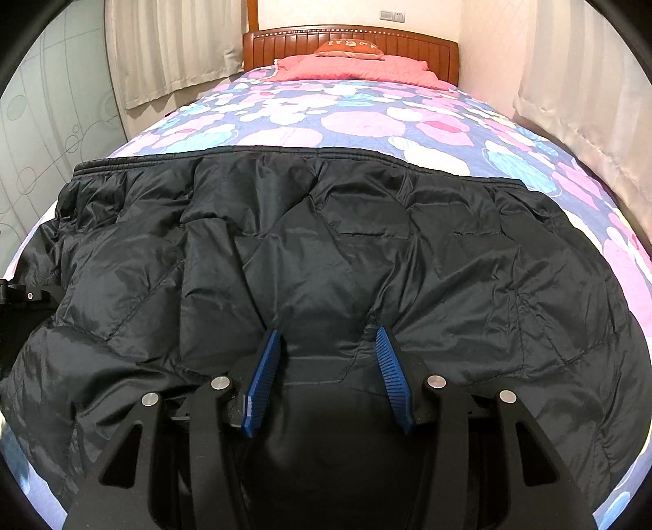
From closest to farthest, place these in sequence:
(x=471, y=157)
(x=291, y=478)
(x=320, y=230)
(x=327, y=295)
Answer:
(x=291, y=478) < (x=327, y=295) < (x=320, y=230) < (x=471, y=157)

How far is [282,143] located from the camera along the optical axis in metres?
0.327

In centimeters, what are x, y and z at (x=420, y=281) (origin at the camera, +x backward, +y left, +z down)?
(-12.6, -4.7, 0.4)

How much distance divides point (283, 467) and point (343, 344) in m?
0.062

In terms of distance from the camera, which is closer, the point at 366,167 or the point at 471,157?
the point at 366,167

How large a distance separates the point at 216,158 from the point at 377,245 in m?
0.140

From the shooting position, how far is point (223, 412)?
2.37 inches

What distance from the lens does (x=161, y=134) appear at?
47.0cm

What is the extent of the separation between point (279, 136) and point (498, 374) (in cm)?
40.1

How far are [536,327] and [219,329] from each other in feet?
0.590

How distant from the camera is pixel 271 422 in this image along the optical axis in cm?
8.9

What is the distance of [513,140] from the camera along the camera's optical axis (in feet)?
1.450

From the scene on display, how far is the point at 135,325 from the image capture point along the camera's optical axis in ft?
0.324

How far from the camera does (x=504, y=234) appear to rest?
15.3 cm

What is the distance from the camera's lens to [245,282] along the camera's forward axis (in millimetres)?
121

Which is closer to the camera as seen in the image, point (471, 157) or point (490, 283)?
point (490, 283)

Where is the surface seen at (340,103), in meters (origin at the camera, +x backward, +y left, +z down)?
(-0.509, -0.025, -0.414)

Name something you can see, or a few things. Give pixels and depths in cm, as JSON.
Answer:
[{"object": "floral bedspread", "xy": [346, 118], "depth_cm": 41.0}, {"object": "black jacket", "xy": [326, 253], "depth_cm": 12.6}]
